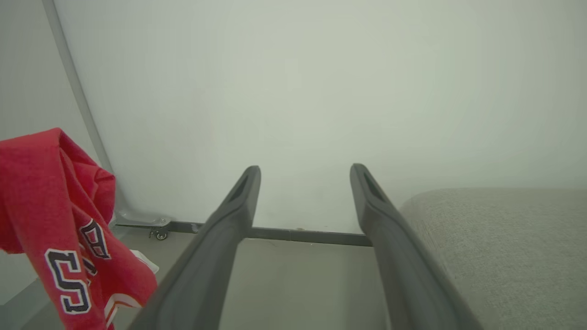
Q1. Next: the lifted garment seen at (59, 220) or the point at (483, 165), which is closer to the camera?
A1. The lifted garment seen at (59, 220)

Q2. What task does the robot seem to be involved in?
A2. Probably handling or folding laundry.

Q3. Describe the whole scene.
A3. Two dark gray gripper fingers reach forward toward a plain, pale wall with a dark strip along its base. On the left hangs a bunched red cloth with white and black lettering, and on the right is a rounded, light gray surface that looks upholstered. A small dark wheel or caster-like item is near the base of the wall.

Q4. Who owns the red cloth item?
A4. The photo doesn't show who owns it, so I can't tell.

